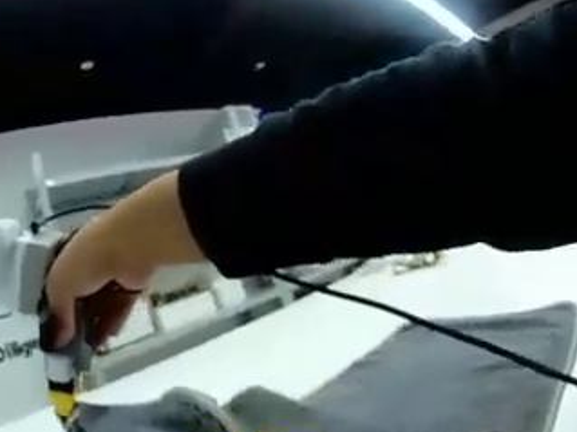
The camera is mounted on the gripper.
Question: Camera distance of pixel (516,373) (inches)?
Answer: Around 13.1 in.

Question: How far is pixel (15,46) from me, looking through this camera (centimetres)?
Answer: Around 188.6 cm.

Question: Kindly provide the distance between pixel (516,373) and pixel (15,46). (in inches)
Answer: Around 112.7 in.

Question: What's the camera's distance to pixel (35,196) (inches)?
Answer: Around 96.4 in.

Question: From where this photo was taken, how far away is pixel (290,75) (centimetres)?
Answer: Around 397.0 cm.

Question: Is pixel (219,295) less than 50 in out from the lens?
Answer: Nope.

